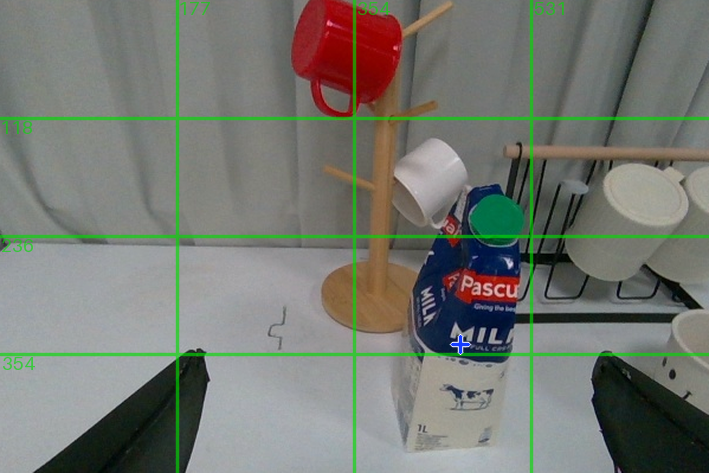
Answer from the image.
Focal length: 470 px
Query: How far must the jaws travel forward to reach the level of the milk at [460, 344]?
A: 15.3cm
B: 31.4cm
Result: A: 15.3cm
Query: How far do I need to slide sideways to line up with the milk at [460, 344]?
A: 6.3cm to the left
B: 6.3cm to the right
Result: B: 6.3cm to the right
